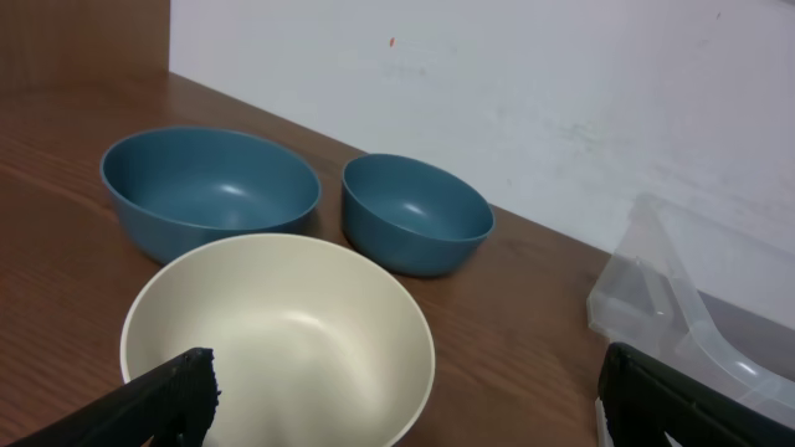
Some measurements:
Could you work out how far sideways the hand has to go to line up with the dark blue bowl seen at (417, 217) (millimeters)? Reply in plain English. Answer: The arm's lateral step to align the jaws with the dark blue bowl seen at (417, 217) is 21 mm right.
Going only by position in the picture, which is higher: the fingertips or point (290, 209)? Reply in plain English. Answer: Point (290, 209) is higher in the picture.
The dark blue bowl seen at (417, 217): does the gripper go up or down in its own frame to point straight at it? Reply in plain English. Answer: In gripper coordinates, pointing straight at the dark blue bowl seen at (417, 217) requires the gripper to move down.
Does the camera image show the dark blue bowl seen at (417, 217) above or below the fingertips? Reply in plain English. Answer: The dark blue bowl seen at (417, 217) appears above the fingertips in the camera image.
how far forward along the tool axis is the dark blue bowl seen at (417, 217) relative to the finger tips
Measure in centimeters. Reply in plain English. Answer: The forward distance from the fingertips along the gripper's axis to the dark blue bowl seen at (417, 217) is 37.5 cm.
